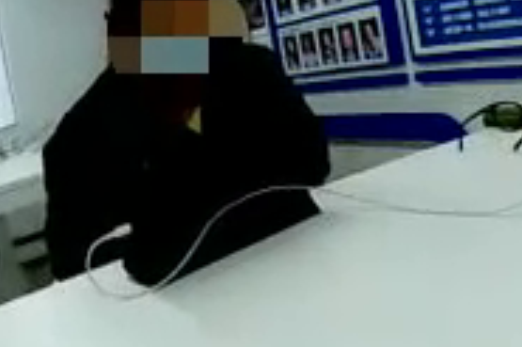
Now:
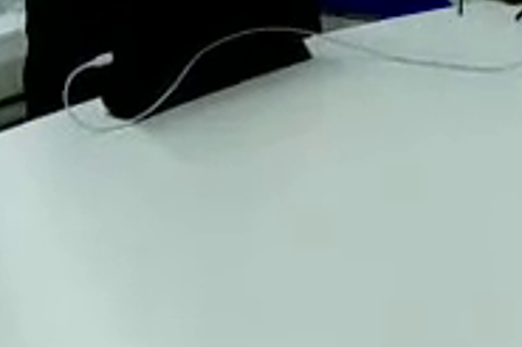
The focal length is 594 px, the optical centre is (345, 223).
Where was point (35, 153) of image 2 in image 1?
[63, 320]
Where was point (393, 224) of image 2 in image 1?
out of view
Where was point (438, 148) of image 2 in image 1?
[439, 306]
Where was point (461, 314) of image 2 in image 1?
out of view
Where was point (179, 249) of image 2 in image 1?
out of view
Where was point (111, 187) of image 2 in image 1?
out of view
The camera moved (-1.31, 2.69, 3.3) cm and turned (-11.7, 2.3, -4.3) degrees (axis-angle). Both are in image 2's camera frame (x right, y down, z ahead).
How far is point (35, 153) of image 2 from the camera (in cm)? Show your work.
In image 1: (63, 320)
Lens distortion: too large to triangulate
Depth by eye ~ 46.2 cm
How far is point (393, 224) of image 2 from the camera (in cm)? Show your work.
In image 1: out of view, so can't triangulate
Depth by eye ~ 30.0 cm
